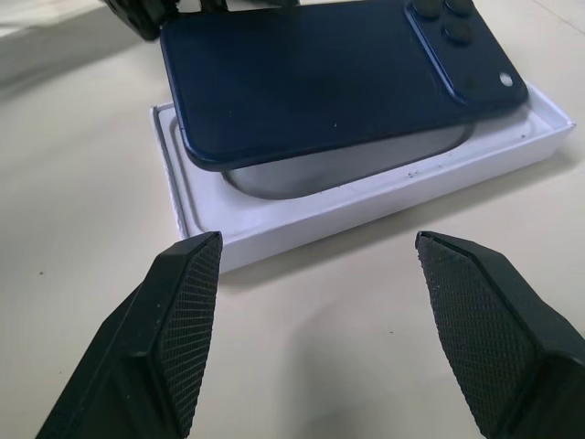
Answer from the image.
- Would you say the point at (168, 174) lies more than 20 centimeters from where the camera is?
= no
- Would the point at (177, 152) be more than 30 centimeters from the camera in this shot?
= no
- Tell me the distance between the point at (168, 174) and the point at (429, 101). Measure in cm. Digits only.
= 12
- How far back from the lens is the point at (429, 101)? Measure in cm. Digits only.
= 16
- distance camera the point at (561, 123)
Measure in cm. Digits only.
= 17
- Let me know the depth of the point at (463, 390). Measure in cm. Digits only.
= 8
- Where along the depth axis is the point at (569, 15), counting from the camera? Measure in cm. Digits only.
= 24
